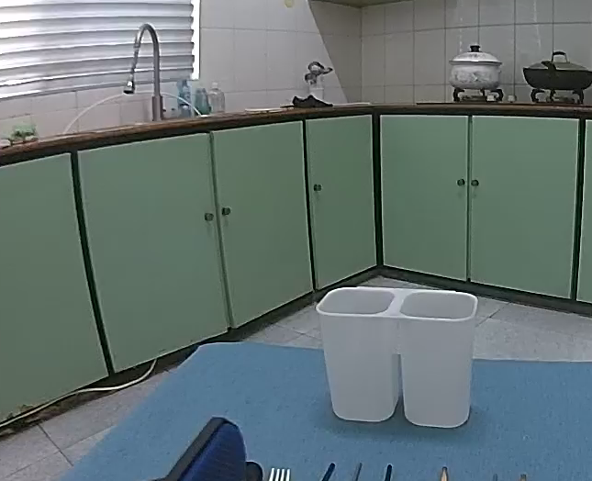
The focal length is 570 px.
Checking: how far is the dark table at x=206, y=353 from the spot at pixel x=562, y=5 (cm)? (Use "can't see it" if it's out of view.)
can't see it
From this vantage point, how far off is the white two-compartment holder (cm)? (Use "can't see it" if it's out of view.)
54
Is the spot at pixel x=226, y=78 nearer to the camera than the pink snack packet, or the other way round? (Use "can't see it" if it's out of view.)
can't see it
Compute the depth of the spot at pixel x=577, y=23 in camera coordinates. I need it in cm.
218
